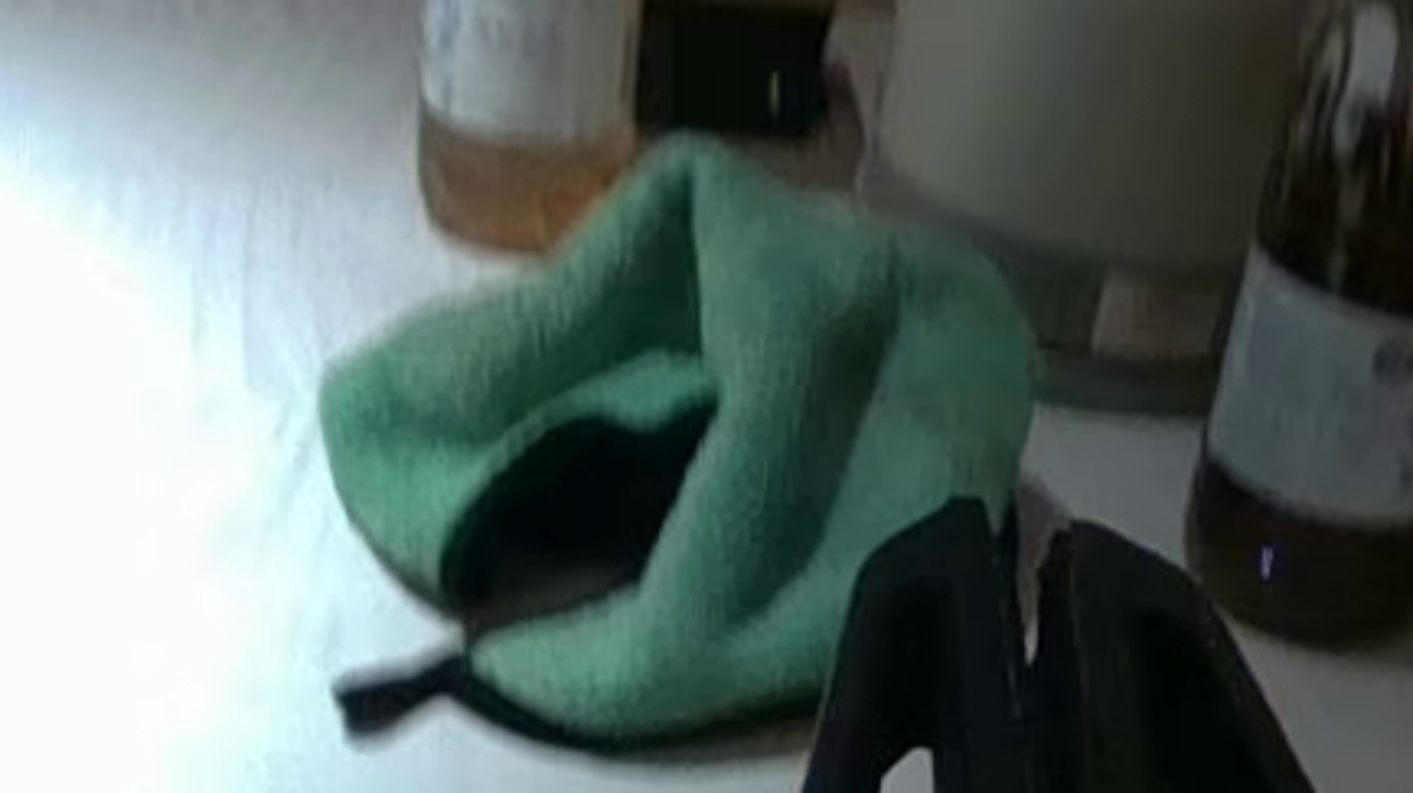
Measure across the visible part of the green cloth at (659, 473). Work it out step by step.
Actual size ≈ 14.8 cm
Opposite edges: (450, 613), (983, 259)
Size in the image = √((983 − 450)² + (613 − 259)²) = 640 px
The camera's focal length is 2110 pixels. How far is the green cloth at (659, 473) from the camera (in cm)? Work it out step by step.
Depth = focal length × actual size ÷ size in the image = 2110 × 14.8 ÷ 640 = 48.8 cm
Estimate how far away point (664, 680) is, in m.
0.447
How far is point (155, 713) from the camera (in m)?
0.447
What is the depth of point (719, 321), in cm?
47.0
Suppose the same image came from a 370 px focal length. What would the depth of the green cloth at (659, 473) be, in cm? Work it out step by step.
Depth = focal length × actual size ÷ size in the image = 370 × 14.8 ÷ 640 = 8.6 cm
